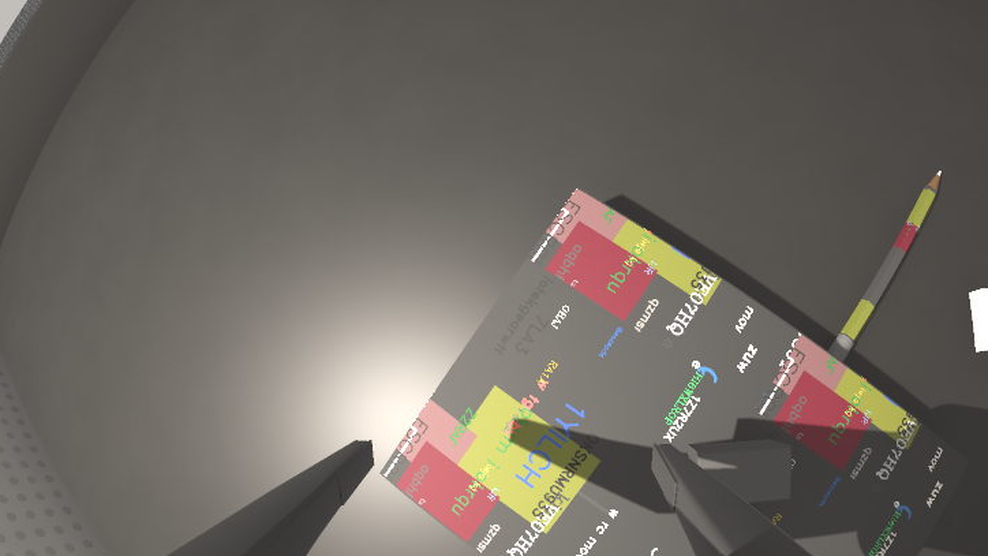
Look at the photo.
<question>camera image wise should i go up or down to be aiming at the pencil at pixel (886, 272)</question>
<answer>up</answer>
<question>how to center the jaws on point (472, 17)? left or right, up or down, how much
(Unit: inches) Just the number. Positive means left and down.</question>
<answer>[+1.4, -8.8]</answer>
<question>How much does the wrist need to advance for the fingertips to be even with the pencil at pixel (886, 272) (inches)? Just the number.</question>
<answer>3.0</answer>
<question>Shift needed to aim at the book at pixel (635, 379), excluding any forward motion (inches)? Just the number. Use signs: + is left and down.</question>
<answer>[-2.0, -0.4]</answer>
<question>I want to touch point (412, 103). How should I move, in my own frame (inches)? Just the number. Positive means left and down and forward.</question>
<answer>[+2.8, -6.3, +6.1]</answer>
